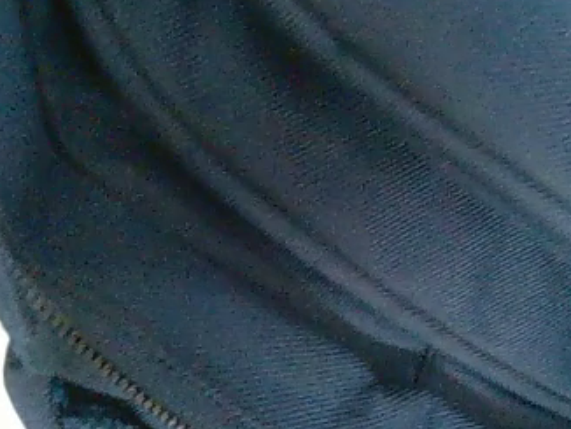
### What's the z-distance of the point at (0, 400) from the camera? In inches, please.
6.0 in.

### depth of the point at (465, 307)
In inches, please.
4.3 in.

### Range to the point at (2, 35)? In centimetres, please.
10.2 cm.

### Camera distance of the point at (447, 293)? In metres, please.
0.108 m.

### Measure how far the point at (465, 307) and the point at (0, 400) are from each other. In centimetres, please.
10.5 cm.

